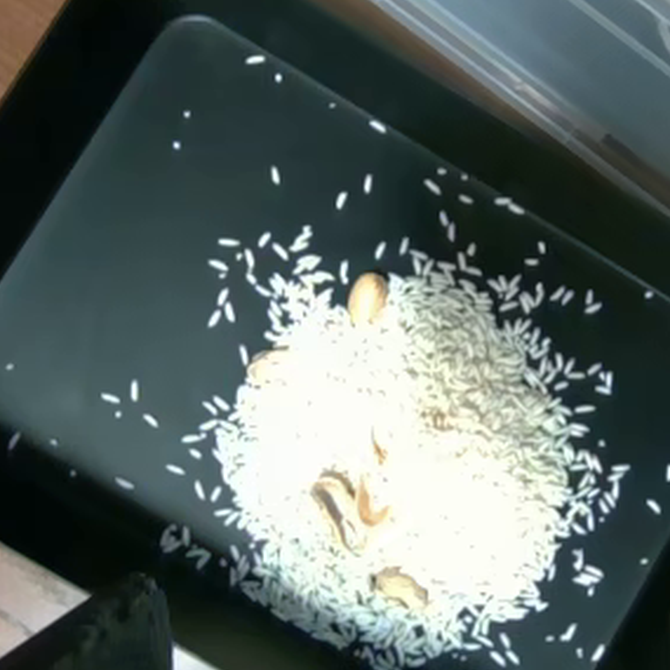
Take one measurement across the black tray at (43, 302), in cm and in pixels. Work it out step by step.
Actual size ≈ 19.3 cm
Edges: (186, 648), (502, 124)
Apparent size = √((502 − 186)² + (648 − 124)²) = 612 px
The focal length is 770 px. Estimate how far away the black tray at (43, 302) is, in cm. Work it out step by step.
Distance = focal length × actual size / apparent size = 770 × 19.3 / 612 = 24.3 cm
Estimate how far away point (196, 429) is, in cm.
26.2
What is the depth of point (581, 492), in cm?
27.1
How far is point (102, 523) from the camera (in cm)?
25.7
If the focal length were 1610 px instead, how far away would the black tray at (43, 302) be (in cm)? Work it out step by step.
Distance = focal length × actual size / apparent size = 1610 × 19.3 / 612 = 50.8 cm
